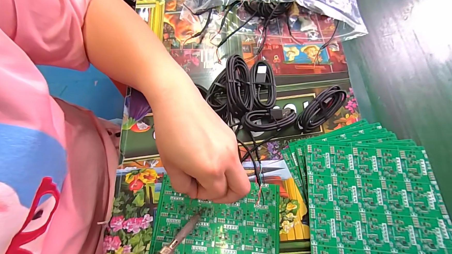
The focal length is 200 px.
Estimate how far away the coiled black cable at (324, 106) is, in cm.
26.4
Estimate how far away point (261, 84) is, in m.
0.271
